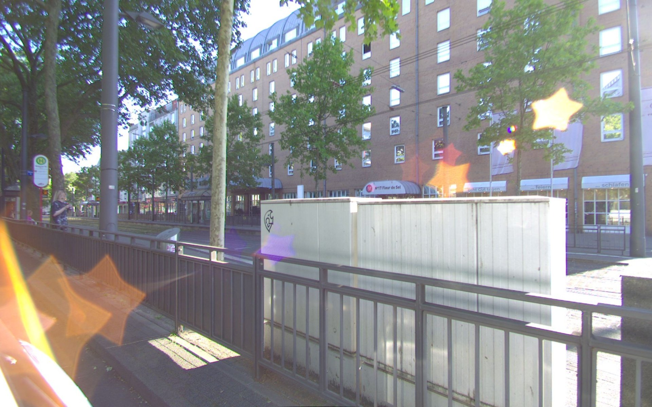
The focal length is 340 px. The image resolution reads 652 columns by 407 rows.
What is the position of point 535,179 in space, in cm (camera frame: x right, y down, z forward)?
(1551, -161, 2452)

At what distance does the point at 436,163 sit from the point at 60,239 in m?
27.6

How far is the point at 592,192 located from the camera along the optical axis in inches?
893

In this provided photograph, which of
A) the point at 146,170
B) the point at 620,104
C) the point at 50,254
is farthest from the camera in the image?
the point at 146,170

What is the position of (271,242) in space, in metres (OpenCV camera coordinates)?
(-2.51, 1.98, 17.21)

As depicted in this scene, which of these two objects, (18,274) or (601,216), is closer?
(18,274)

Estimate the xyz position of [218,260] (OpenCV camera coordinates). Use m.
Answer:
(-2.91, 1.60, 9.59)

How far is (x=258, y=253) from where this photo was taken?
1242cm

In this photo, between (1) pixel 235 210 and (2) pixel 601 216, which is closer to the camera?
(2) pixel 601 216

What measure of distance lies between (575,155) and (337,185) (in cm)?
2229

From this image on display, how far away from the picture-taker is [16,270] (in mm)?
7785

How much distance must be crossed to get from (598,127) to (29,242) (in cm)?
3041

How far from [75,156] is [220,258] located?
135 feet

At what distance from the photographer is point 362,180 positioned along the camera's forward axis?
1387 inches

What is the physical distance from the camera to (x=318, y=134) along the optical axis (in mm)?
21354

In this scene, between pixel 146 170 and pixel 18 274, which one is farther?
pixel 146 170

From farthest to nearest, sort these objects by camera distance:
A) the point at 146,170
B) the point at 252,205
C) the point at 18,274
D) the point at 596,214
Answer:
the point at 252,205
the point at 146,170
the point at 596,214
the point at 18,274

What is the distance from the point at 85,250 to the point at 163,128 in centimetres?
3697

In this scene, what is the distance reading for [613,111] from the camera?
36.3 ft

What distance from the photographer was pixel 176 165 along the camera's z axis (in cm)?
4060

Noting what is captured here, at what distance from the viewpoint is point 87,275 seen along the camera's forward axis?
6.04 meters

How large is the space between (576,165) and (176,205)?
63.6 metres

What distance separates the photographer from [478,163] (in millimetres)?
27289
